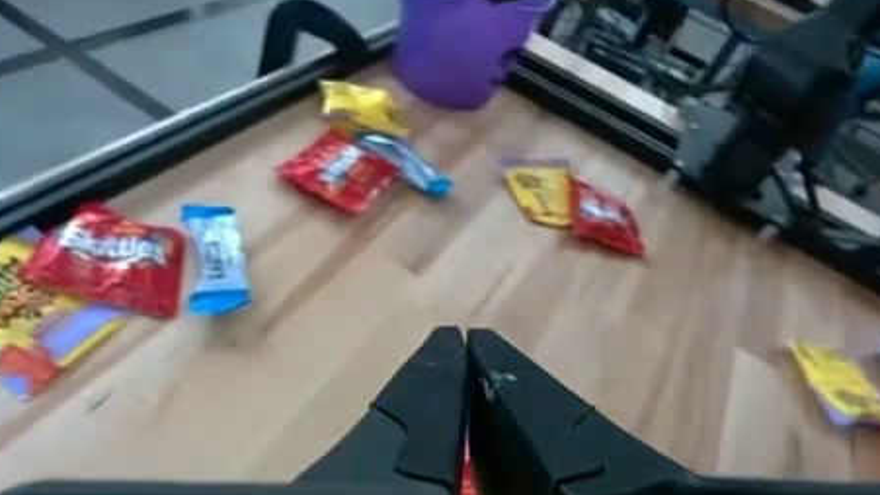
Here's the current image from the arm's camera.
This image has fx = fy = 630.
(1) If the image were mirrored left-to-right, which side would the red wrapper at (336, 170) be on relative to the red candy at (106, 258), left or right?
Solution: Left.
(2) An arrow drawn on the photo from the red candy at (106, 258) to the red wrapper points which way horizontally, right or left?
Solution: Right.
